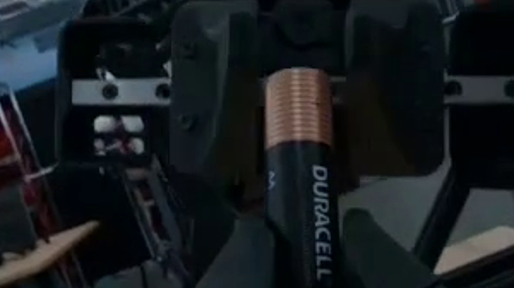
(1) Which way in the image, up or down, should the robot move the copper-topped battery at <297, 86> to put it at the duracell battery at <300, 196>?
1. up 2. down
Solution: 2
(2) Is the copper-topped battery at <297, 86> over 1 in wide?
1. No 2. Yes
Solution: 1
